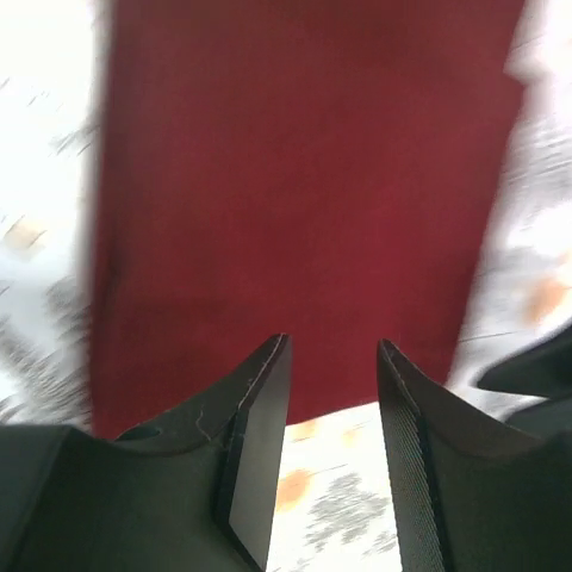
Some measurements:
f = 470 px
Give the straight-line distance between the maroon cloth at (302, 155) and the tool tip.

That's about 7.9 centimeters.

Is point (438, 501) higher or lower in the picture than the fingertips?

In the picture, point (438, 501) appears lower than the fingertips.

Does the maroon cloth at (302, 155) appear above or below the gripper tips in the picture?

In the picture, the maroon cloth at (302, 155) is above the gripper tips.

